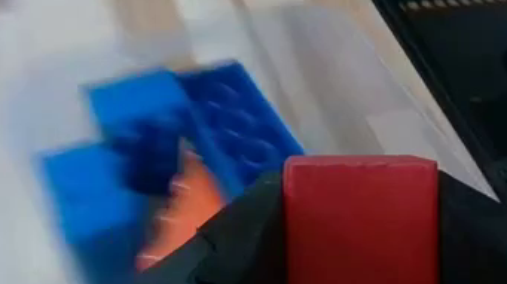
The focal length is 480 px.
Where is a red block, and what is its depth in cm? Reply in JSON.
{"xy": [360, 204], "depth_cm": 9.0}
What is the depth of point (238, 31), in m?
0.300
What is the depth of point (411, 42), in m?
0.336
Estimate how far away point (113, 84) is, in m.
0.176
